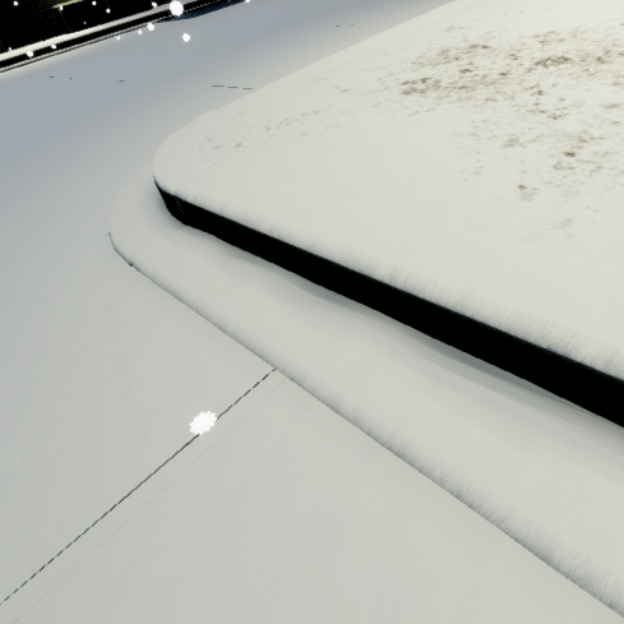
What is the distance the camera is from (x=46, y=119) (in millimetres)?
6121

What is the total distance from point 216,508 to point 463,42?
13.2 ft

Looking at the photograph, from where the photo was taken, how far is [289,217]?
1781mm

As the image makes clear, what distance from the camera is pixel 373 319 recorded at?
1.51m

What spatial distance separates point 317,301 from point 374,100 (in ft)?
6.16

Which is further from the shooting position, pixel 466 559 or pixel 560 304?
pixel 560 304

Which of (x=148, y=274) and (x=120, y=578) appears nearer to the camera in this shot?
(x=120, y=578)

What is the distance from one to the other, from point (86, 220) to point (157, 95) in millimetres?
3716

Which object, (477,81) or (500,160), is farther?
(477,81)

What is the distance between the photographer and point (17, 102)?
26.2 ft

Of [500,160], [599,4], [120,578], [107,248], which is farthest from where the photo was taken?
[599,4]

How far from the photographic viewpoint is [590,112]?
204cm

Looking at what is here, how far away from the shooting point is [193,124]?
10.6 ft

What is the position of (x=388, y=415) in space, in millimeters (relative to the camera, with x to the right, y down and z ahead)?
(227, 309, 1200)

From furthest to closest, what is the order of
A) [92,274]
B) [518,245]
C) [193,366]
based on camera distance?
[92,274]
[193,366]
[518,245]

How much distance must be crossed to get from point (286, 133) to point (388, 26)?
483cm

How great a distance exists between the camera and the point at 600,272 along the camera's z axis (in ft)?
3.79

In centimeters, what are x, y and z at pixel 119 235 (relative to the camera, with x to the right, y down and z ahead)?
(-118, -46, 251)

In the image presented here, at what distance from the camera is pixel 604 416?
1.07m

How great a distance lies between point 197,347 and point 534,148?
5.71 ft

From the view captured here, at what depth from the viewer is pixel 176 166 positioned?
2574mm

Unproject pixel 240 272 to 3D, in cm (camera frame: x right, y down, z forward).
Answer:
(-34, -18, 193)

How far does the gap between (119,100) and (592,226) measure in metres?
6.70
